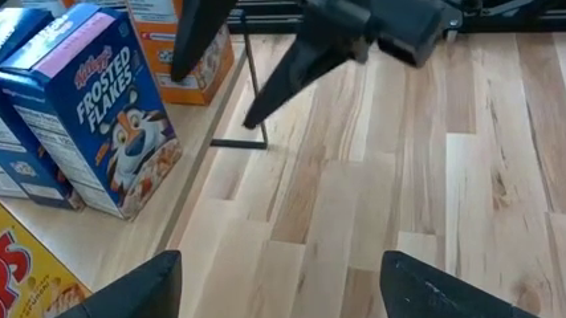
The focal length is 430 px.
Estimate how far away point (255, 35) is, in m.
0.696
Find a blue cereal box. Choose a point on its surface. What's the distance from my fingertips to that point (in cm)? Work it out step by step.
Where the fingertips would meet: pixel (287, 272), depth: about 11.0 cm
Blue cereal box: pixel (76, 80), depth: about 23.0 cm
Forward = object depth - fingertip depth = 23.0 - 11.0 = 12.0 cm
Right of the fingertips: about -10.2 cm
Down from the fingertips: about -8.2 cm
Total distance = sqrt(forward^2 + right^2 + down^2) = sqrt(12.0^2 + (-10.2)^2 + (-8.2)^2) = 17.8 cm
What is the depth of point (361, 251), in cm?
42.3
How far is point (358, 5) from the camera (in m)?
0.211
